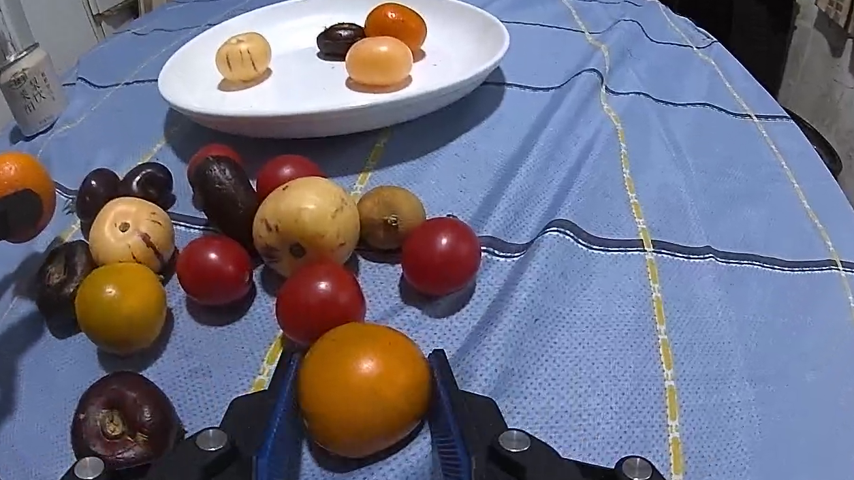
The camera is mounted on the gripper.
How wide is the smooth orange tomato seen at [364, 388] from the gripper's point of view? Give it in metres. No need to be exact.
0.04
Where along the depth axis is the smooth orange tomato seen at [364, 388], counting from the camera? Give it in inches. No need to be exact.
4
